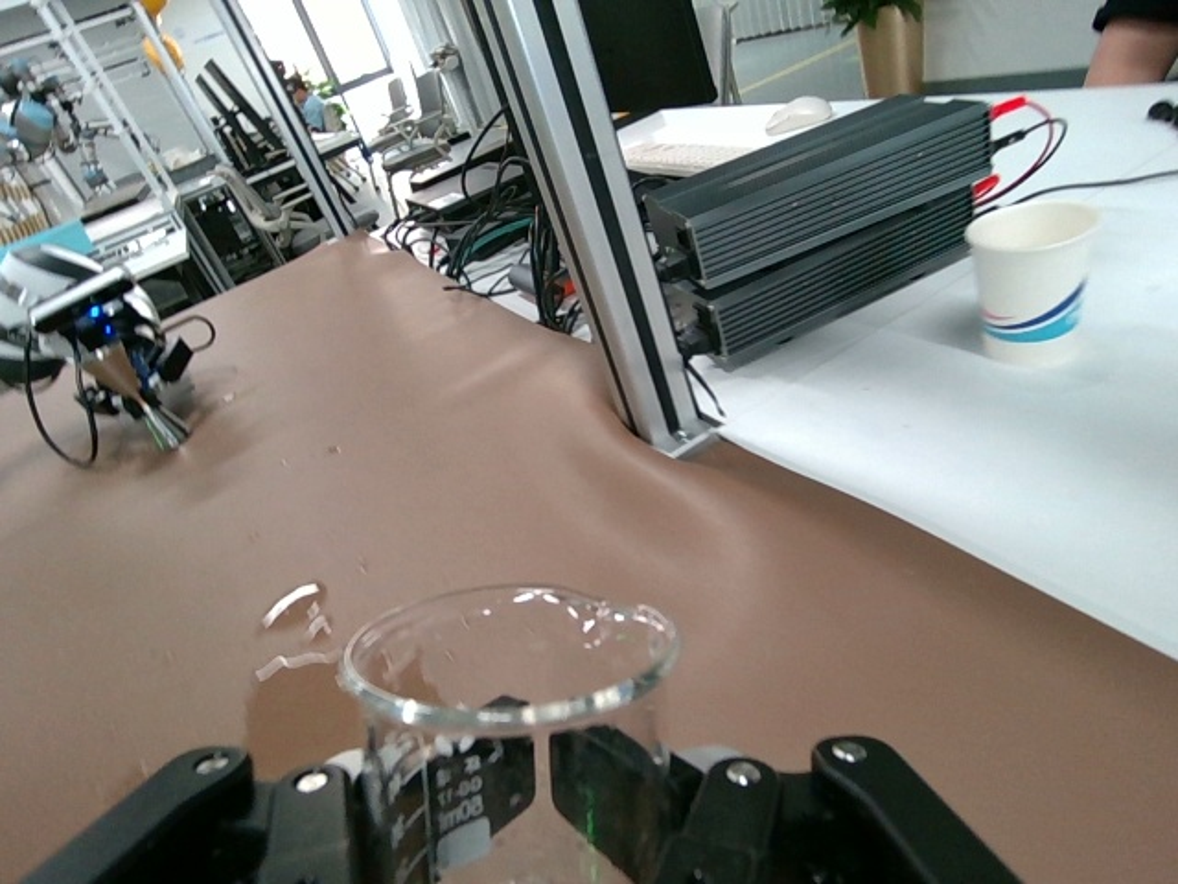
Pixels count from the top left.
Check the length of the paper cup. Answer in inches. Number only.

4.0

